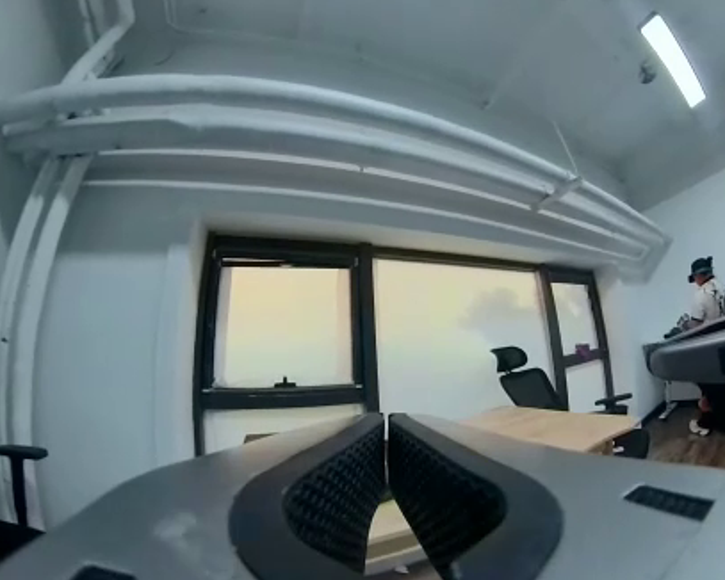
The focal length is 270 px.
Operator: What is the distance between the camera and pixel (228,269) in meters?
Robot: 1.43 m
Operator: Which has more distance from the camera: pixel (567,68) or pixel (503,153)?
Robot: pixel (567,68)
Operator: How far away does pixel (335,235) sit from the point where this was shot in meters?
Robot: 1.51 m
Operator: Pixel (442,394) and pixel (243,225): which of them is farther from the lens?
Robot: pixel (442,394)
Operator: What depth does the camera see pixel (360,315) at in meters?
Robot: 1.51 m
